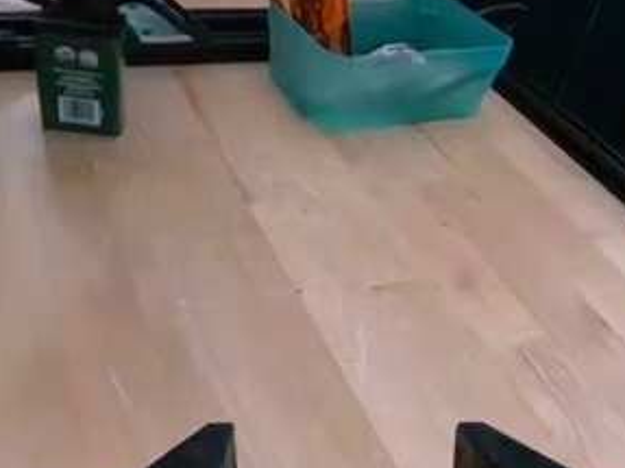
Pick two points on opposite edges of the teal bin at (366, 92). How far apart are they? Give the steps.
Real size: about 20.1 cm
Edges: (270, 69), (511, 45)
Size in the image = sqrt((511 - 270)^2 + (69 - 45)^2) = 242 px
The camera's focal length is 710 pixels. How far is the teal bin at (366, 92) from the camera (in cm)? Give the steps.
Depth = focal length * real size / size in the image = 710 * 20.1 / 242 = 59.0 cm
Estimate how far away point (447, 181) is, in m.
0.543
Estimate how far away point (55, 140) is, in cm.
51.0
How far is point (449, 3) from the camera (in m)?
0.642
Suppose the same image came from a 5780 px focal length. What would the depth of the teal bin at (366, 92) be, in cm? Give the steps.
Depth = focal length * real size / size in the image = 5780 * 20.1 / 242 = 480.1 cm
